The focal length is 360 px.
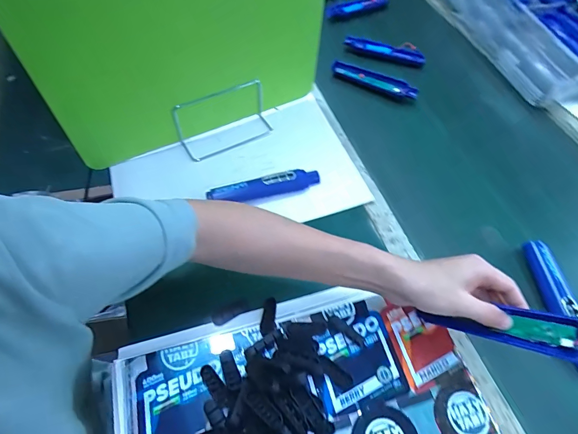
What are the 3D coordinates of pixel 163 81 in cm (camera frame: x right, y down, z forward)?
(-16.5, -17.8, 47.3)

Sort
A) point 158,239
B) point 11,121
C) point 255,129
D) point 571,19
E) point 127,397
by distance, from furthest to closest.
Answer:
point 571,19, point 255,129, point 11,121, point 127,397, point 158,239

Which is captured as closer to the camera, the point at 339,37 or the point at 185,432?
the point at 185,432

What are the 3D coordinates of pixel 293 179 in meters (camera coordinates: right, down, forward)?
(0.007, -0.056, 0.544)

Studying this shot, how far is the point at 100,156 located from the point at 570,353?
678 mm

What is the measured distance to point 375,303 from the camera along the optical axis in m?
0.454

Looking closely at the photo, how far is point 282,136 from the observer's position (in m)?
0.640

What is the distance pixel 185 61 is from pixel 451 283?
39.4 cm

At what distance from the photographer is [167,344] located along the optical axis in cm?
42.1

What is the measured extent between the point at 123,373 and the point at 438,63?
2.742 feet

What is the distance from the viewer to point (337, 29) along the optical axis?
884 millimetres

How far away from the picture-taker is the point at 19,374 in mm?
265

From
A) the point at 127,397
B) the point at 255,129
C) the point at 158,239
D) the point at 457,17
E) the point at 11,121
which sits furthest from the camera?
the point at 457,17

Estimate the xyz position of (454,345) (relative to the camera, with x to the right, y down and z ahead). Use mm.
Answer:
(195, 151, 424)

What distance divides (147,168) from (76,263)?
0.335 m

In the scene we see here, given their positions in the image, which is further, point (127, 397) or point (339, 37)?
point (339, 37)

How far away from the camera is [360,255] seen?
36.7cm

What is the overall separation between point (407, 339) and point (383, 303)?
49mm

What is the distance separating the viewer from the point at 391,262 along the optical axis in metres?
0.365

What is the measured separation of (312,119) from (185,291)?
37.1cm

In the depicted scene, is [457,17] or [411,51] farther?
[457,17]

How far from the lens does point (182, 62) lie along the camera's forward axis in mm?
441

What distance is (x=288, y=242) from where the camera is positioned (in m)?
0.365
